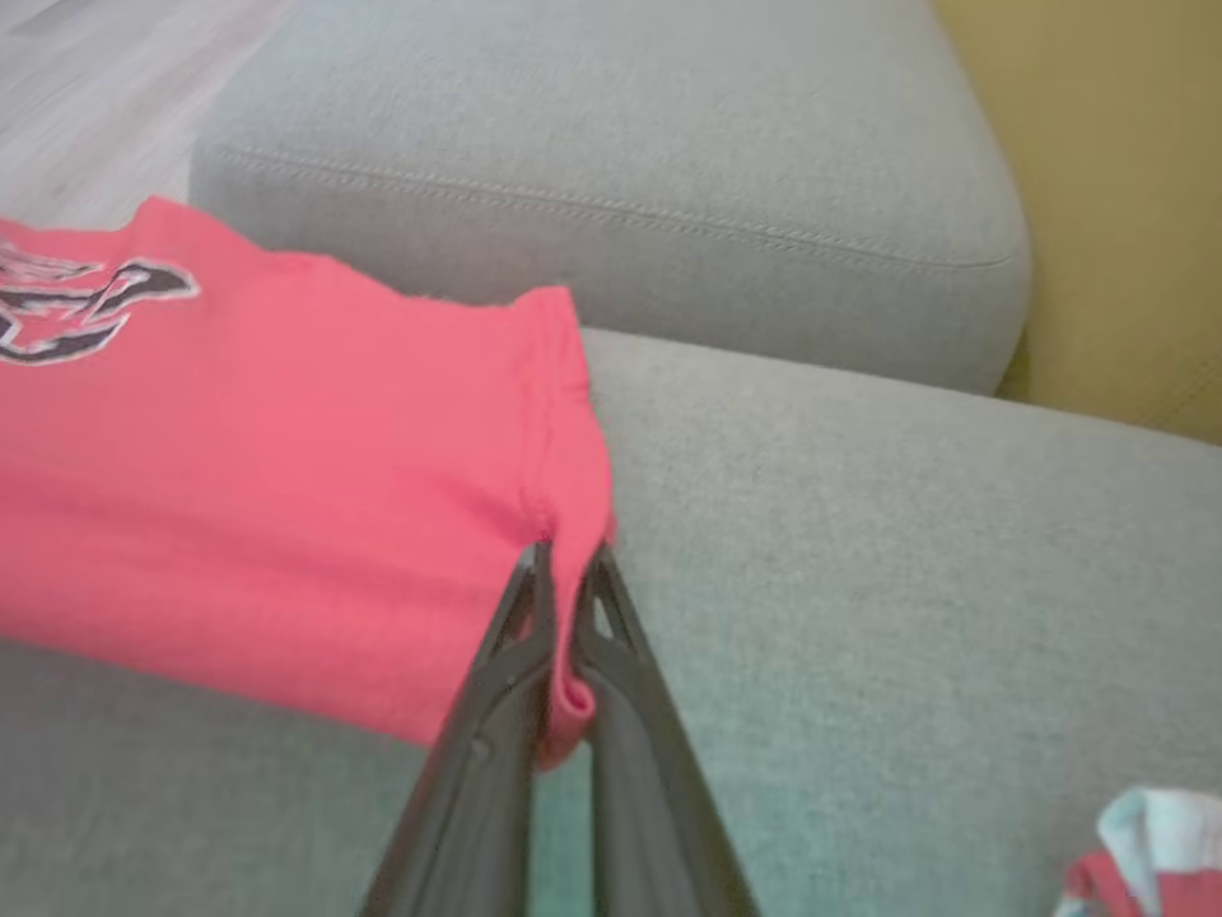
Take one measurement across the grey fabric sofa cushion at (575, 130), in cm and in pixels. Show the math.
Real size ≈ 50.0 cm
Edge pixels: (239, 72), (1017, 207)
Size in pixels = √((1017 − 239)² + (207 − 72)²) = 790 px
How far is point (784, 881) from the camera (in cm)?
13.0
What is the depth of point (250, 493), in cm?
15.0
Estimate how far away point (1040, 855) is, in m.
0.136
